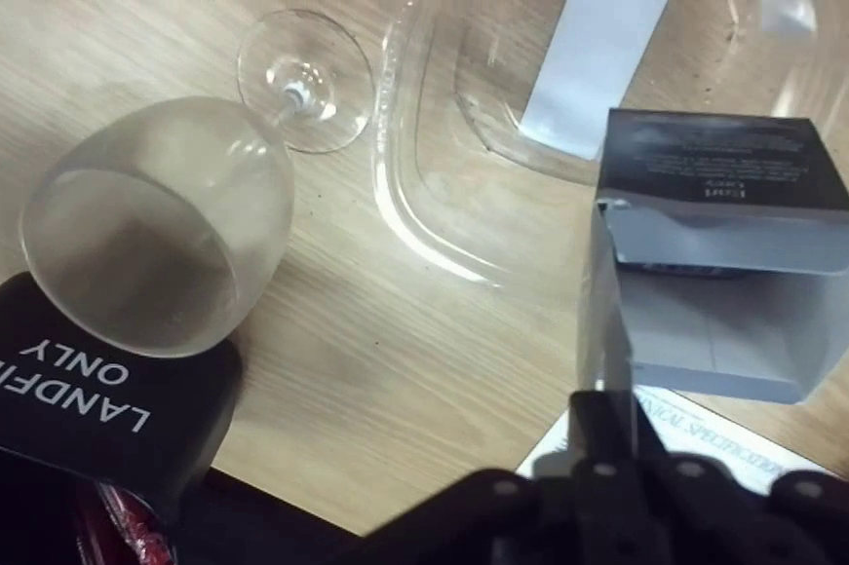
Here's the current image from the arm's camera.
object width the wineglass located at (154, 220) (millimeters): 70
